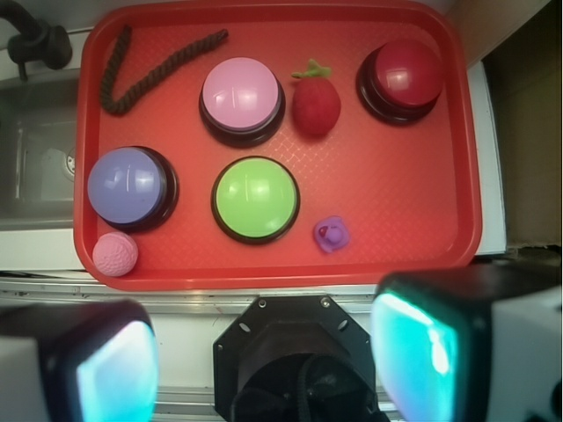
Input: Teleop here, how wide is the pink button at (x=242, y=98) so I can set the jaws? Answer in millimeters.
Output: approx. 74 mm
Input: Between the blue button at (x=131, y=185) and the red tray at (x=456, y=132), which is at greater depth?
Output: the red tray
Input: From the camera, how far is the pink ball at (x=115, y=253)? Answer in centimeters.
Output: approx. 25.1 cm
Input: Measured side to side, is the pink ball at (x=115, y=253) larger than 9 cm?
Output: no
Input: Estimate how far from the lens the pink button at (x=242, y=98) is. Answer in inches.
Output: approx. 10.6 in
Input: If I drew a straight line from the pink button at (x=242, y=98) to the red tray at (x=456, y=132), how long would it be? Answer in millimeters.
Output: approx. 230 mm
